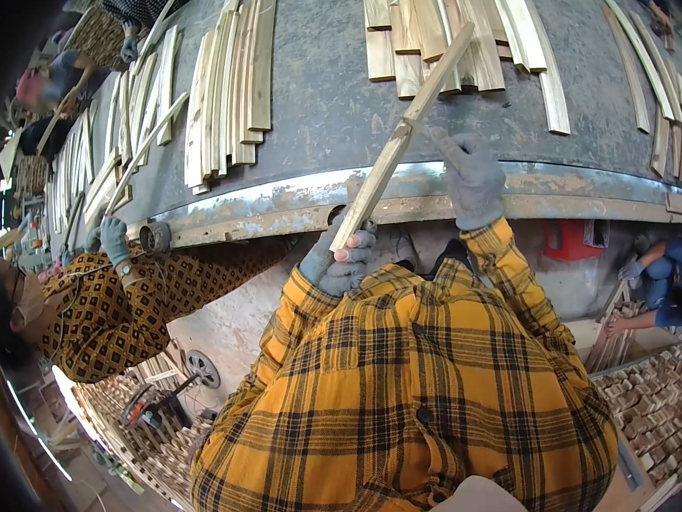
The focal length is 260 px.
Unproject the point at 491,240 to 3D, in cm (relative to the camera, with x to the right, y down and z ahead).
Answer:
(18.7, -2.2, 28.9)

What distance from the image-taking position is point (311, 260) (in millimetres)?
320

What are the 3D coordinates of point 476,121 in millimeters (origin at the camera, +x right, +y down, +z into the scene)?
(237, -248, 386)

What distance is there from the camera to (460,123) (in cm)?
39.6

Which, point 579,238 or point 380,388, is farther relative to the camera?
point 579,238

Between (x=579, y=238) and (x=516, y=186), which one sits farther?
(x=579, y=238)

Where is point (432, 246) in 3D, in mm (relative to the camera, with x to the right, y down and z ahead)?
(435, -50, 1209)

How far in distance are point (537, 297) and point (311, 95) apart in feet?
1.757

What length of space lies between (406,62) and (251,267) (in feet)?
2.930

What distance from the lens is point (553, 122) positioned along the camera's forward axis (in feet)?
1.051

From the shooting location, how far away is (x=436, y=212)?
1.398 ft

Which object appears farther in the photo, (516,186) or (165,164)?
(165,164)

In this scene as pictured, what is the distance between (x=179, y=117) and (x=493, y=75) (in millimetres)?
738

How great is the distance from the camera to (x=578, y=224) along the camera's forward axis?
0.762 metres

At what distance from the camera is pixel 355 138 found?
45.4 cm

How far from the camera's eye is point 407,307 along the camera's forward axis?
0.722 ft

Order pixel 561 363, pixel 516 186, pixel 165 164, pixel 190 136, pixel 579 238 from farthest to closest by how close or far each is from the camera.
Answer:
pixel 579 238
pixel 165 164
pixel 190 136
pixel 516 186
pixel 561 363

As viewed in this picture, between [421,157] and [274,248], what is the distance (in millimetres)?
947

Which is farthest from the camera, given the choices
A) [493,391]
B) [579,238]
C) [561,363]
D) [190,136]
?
[579,238]

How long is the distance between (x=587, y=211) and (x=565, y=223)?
1.997 ft

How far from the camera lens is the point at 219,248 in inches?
35.38

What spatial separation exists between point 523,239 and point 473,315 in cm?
126.7

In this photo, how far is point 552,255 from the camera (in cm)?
99.0
